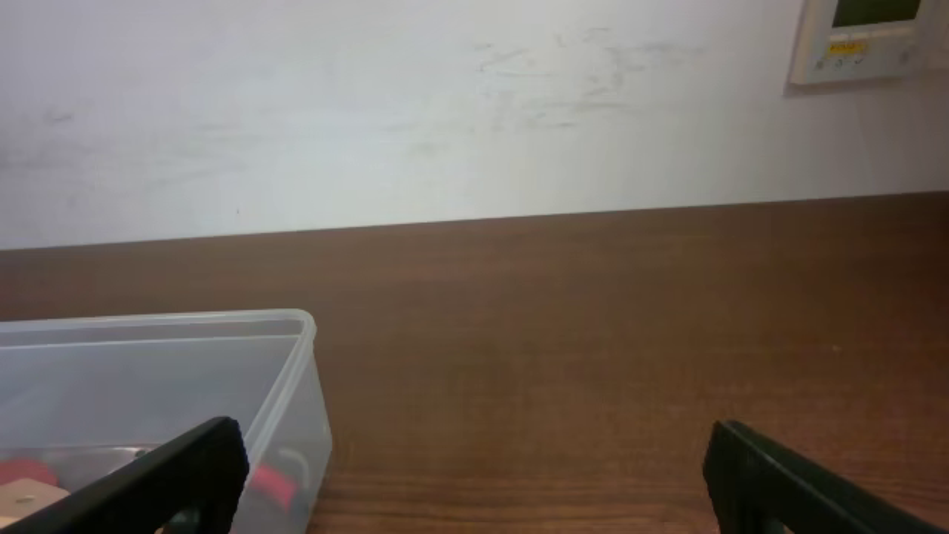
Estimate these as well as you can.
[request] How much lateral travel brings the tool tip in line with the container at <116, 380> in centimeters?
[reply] 23.1 left
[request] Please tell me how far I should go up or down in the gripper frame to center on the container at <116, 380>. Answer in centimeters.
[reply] 12.5 down
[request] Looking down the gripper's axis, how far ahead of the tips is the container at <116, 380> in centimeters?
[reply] 17.7
